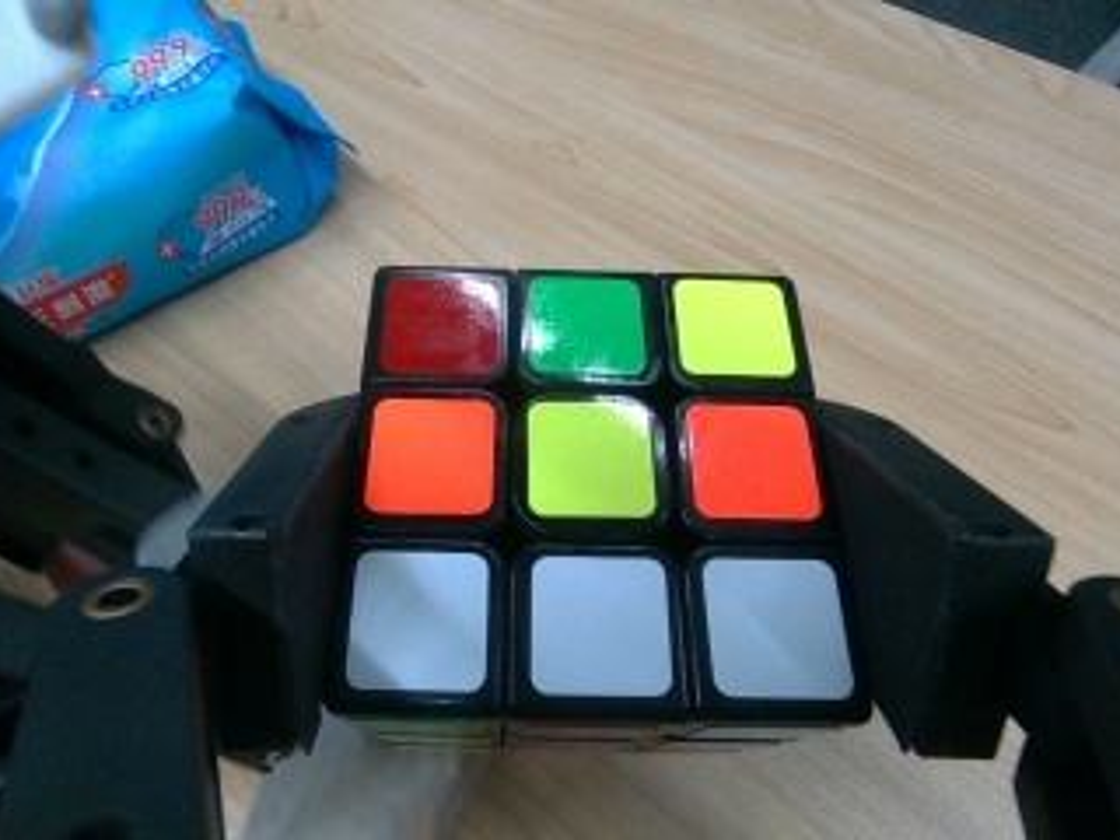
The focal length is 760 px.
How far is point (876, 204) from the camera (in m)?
0.283
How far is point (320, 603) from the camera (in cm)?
6.9
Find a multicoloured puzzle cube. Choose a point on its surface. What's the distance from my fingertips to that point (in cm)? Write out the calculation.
Where the fingertips would meet: at (563, 463), depth ~ 11.2 cm
Multicoloured puzzle cube: at (596, 509), depth ~ 7.7 cm
Ahead = object depth - fingertip depth = 7.7 - 11.2 = -3.5 cm
Right of the fingertips ~ 0.1 cm
Down from the fingertips ~ 0.3 cm
Distance = sqrt(ahead**2 + right**2 + down**2) = sqrt((-3.5)**2 + 0.1**2 + 0.3**2) = 3.5 cm
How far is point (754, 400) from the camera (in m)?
0.084
